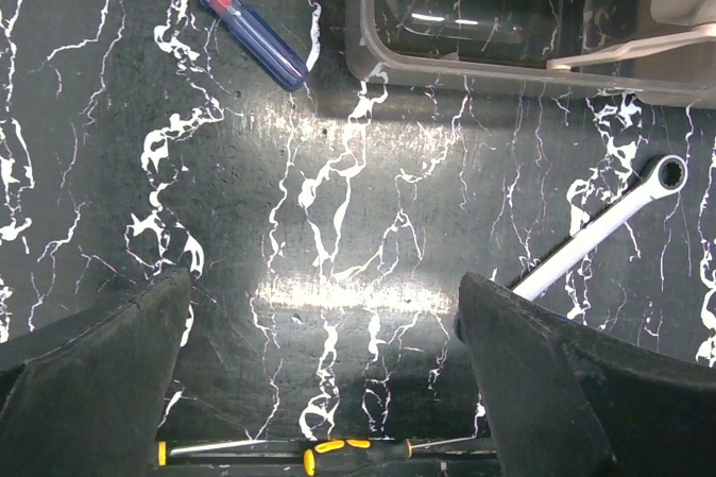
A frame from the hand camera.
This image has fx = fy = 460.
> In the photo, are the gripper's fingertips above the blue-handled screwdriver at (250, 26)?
no
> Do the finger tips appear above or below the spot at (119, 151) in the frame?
below
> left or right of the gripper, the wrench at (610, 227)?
right
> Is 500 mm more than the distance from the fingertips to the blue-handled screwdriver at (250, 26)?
yes
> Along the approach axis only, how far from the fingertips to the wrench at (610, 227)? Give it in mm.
about 152 mm
